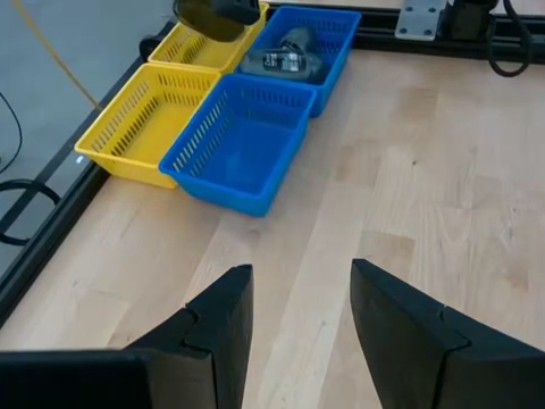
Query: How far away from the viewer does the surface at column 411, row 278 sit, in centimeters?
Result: 31.9
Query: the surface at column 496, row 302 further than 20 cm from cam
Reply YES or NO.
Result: YES
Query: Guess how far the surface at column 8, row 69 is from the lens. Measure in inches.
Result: 84.7
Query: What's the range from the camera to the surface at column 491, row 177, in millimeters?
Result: 368
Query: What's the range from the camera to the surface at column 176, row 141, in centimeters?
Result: 36.5
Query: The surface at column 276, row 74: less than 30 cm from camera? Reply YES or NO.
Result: NO
